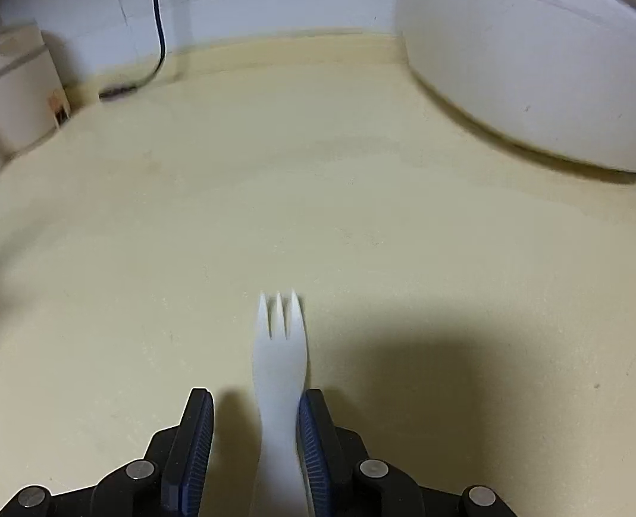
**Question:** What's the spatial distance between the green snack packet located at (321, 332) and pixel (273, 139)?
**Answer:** Not in this picture

**Question:** Along the viewing direction, how far away is pixel (202, 376)?
**Answer:** 13.8 centimetres

**Question:** Need depth of the white plastic fork from the camera.
**Answer:** 12.4 centimetres

**Question:** depth from camera for the cream counter located at (436, 259)
**Answer:** 17.9 centimetres

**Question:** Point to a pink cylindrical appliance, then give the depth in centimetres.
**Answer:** Pink cylindrical appliance not found

